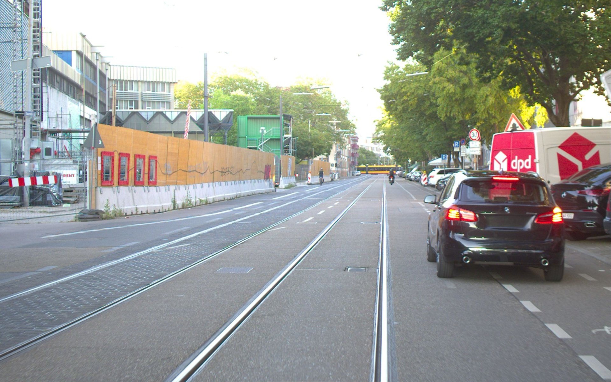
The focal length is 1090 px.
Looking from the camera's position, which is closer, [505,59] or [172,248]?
[172,248]

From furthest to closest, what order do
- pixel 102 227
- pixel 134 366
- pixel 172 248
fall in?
pixel 102 227 > pixel 172 248 > pixel 134 366

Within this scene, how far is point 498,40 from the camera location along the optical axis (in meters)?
34.0

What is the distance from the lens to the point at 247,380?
7.97 m

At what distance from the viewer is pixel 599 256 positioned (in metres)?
19.9

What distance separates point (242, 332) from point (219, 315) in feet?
2.62

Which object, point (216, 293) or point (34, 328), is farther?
point (216, 293)

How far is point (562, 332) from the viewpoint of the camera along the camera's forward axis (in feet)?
34.4

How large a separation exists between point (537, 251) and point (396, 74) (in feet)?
182

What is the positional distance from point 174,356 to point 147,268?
8.00 m

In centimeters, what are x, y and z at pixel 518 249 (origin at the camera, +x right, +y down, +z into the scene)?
(293, 85, 1487)

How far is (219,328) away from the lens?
10509 millimetres

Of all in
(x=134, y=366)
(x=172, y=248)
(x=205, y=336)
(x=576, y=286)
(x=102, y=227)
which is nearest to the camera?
(x=134, y=366)

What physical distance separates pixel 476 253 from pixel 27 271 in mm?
6977

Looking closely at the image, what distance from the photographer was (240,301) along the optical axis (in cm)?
1261

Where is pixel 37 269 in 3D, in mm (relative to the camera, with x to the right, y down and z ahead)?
(-4199, 1286, 17199)

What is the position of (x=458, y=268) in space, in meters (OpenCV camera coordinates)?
(2.19, 1.14, 15.41)

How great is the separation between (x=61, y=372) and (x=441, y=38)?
2973 cm

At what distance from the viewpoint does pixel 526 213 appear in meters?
14.9

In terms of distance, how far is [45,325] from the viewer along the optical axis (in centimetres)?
1076

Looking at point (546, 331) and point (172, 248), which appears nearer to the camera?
point (546, 331)

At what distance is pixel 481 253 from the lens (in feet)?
48.6

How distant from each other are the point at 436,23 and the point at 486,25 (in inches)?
101
